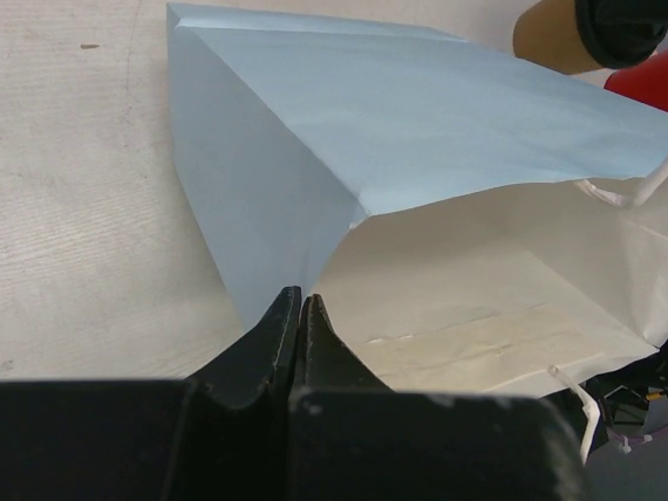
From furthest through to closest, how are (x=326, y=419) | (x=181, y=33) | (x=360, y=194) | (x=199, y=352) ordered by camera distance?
(x=199, y=352), (x=181, y=33), (x=360, y=194), (x=326, y=419)

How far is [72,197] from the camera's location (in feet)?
1.036

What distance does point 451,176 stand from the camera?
140 millimetres

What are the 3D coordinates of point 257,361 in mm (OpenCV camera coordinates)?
(-15, 21, 87)

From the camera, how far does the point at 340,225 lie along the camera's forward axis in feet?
0.428

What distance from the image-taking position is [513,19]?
52.4 cm

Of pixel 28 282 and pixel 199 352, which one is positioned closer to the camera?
pixel 28 282

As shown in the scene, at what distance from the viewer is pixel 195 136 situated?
26.5cm

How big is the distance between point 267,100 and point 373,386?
13.2 cm

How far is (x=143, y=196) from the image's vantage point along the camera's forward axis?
0.337 m

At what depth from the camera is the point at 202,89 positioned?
0.241m

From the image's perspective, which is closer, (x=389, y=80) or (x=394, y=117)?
(x=394, y=117)

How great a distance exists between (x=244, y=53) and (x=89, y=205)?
17.4 cm

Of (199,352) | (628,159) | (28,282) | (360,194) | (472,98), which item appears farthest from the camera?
(199,352)

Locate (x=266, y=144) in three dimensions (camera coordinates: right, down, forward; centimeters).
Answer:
(-2.6, -4.1, 17.6)

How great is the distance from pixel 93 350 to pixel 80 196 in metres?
0.109

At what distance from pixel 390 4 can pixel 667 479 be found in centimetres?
64.4

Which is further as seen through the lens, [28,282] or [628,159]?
[28,282]

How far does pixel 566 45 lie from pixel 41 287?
0.445 meters

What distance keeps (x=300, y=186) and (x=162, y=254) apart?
221 millimetres

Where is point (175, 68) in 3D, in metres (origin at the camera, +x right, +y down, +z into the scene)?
(-0.101, -0.116, 0.287)

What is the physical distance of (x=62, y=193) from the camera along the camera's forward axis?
31.3 centimetres

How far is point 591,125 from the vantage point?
20.4 centimetres
